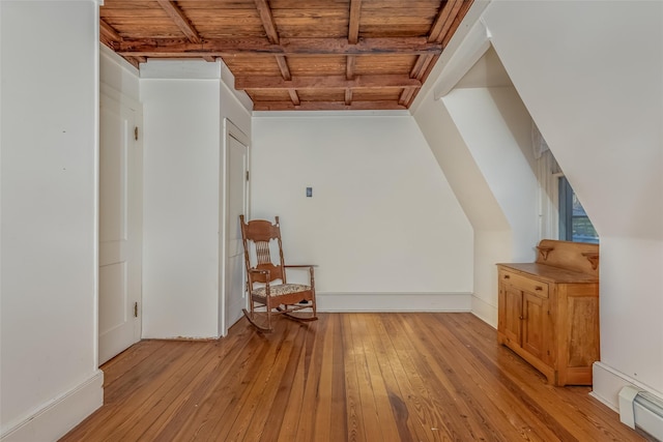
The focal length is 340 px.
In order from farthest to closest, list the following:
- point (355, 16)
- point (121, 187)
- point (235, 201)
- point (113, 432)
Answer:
point (235, 201), point (121, 187), point (355, 16), point (113, 432)

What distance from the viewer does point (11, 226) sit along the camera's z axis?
4.54ft

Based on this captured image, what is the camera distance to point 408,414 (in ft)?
5.89

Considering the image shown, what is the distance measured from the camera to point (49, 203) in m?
1.56

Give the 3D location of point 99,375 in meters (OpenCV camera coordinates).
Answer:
(-1.26, 0.84, 1.88)

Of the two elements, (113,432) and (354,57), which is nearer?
(113,432)

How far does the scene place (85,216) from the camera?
179 cm

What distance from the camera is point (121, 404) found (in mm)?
1908

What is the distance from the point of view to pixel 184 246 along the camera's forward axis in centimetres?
294

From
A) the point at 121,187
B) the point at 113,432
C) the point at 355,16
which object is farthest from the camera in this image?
the point at 121,187

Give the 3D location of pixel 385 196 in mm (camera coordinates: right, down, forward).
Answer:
(622, -284, 3934)

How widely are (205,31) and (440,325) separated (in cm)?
324

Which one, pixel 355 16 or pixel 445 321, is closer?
pixel 355 16

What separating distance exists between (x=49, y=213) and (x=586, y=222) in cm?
357

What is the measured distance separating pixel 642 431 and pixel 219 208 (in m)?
3.00

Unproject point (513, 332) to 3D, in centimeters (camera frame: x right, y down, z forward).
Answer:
(139, 85, 262)

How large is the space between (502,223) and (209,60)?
2.99m

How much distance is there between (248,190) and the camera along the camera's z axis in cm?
381

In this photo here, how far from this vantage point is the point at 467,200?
3662 mm

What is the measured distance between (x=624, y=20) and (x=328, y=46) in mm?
1847

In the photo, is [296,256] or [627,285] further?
[296,256]

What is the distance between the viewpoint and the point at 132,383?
2.16 m

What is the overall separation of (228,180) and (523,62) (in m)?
2.47
